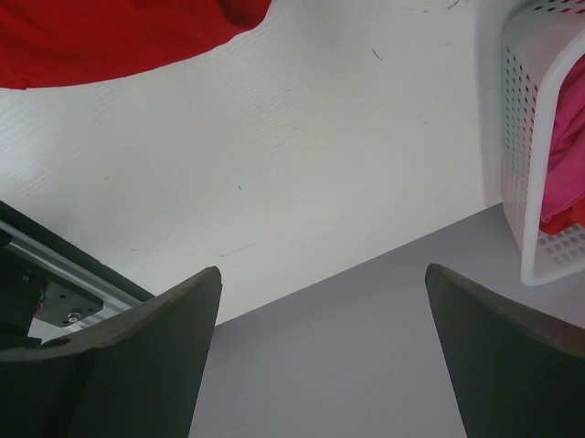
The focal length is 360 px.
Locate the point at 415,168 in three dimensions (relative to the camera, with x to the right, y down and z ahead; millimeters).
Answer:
(135, -62, 395)

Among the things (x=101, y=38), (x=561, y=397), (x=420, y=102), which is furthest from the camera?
(x=420, y=102)

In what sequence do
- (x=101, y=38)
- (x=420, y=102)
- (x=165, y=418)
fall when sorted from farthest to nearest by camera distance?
(x=420, y=102) > (x=101, y=38) > (x=165, y=418)

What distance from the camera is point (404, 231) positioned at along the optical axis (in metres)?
0.479

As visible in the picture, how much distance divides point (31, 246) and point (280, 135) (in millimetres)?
299

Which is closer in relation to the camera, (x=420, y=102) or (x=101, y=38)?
(x=101, y=38)

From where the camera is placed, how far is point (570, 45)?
20.1cm

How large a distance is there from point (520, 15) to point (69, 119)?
363 millimetres

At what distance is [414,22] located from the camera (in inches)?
10.85

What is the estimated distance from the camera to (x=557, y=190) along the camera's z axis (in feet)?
0.926

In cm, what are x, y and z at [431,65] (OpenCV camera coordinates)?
(11.9, -13.7, 30.6)

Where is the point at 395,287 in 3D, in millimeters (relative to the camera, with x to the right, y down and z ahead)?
(150, 94, 524)

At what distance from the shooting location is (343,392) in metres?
0.479

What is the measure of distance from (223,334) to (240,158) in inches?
13.92

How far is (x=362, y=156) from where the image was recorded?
1.201 ft

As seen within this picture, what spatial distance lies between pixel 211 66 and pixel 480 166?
31.9 centimetres

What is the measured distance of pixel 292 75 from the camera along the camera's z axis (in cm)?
28.8

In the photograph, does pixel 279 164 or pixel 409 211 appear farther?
pixel 409 211

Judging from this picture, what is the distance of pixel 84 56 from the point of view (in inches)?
9.57

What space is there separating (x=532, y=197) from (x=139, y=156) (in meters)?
0.340

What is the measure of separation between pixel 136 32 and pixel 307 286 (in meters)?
0.400

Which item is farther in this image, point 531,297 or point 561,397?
point 531,297

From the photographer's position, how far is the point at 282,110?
0.311 meters
